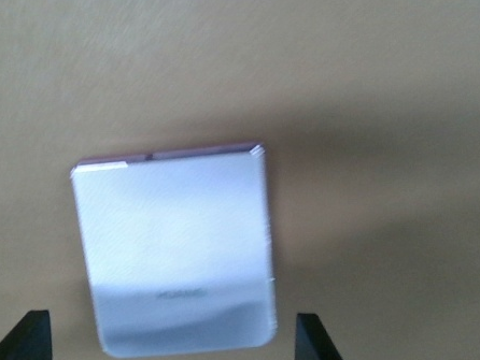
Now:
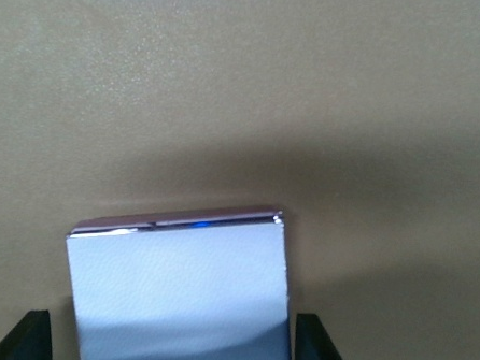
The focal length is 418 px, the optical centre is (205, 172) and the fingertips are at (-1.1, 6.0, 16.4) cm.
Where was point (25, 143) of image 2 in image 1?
[31, 90]
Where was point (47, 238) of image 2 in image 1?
[54, 182]
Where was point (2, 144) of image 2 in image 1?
[10, 91]
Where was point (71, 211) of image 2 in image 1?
[74, 150]
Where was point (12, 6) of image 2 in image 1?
out of view
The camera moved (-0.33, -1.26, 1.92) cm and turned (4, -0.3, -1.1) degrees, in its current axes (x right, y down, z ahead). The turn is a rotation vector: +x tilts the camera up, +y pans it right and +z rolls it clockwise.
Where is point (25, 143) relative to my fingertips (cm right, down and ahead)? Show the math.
Match in image 1: (31, 90)
Lens distortion: small
Corrected for the turn = (31, 90) rotated by (-4, 0.3, 1.1) degrees = (37, 117)
Disparity in y = 117 - 143 = -26 px
Pixels from centre = 117 - 172 = -55 px
Depth = (focal length * move down - pixels from centre * move ahead) / disparity = (418 * (-1.26) - (-55) * 1.92) / (-26) = (-526.68 - (-105.6)) / (-26) = -421.08 / (-26) = 16.2 cm
Right of the camera = (x - centre x) * depth / focal length = (25 - 205) * 16.2 / 418 = -7.0 cm
Down from the camera = (y - centre y) * depth / focal length = (143 - 172) * 16.2 / 418 = -1.1 cm
Offset = (right, down, depth) - fingertips = (-7.0, -1.1, 16.2) - (-1.1, 6.0, 16.4) = (-5.9, -7.1, -0.2) cm
Between the fingers? no
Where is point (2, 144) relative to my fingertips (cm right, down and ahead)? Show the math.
Match in image 1: (10, 91)
Lens distortion: small
Corrected for the turn = (10, 91) rotated by (-4, 0.3, 1.1) degrees = (16, 117)
Disparity in y = 117 - 144 = -27 px
Pixels from centre = 117 - 172 = -55 px
Depth = (focal length * move down - pixels from centre * move ahead) / disparity = (418 * (-1.26) - (-55) * 1.92) / (-27) = (-526.68 - (-105.6)) / (-27) = -421.08 / (-27) = 15.6 cm
Right of the camera = (x - centre x) * depth / focal length = (2 - 205) * 15.6 / 418 = -7.6 cm
Down from the camera = (y - centre y) * depth / focal length = (144 - 172) * 15.6 / 418 = -1.0 cm
Offset = (right, down, depth) - fingertips = (-7.6, -1.0, 15.6) - (-1.1, 6.0, 16.4) = (-6.5, -7.0, -0.8) cm
Between the fingers? no
